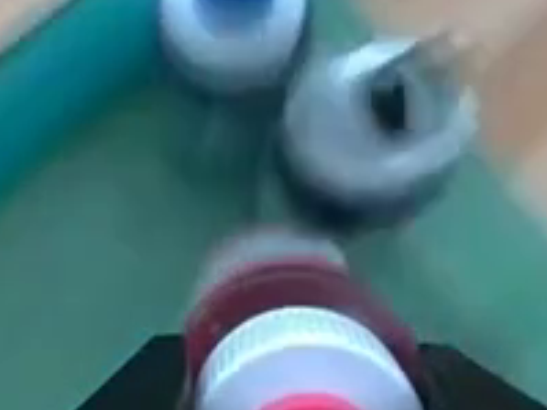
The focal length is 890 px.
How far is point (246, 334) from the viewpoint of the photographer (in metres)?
0.093

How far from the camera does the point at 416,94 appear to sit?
171 mm

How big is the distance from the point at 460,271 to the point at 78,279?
4.28 inches

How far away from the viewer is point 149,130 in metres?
0.254

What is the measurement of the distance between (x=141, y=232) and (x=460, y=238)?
9.1 cm

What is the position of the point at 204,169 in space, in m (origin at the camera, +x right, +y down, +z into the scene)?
(-0.020, -0.010, 0.254)

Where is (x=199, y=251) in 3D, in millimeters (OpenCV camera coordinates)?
(-21, 13, 251)

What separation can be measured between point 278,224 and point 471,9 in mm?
88

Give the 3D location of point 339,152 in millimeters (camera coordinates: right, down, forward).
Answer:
(13, -10, 178)

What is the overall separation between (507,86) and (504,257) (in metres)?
0.050

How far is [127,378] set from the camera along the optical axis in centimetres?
9.1

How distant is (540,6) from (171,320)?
0.469ft

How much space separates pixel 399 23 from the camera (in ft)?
0.873

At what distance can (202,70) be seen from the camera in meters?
0.198

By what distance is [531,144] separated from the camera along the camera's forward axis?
26.4 centimetres

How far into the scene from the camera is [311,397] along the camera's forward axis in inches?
3.41

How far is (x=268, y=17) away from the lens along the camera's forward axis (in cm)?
18.9
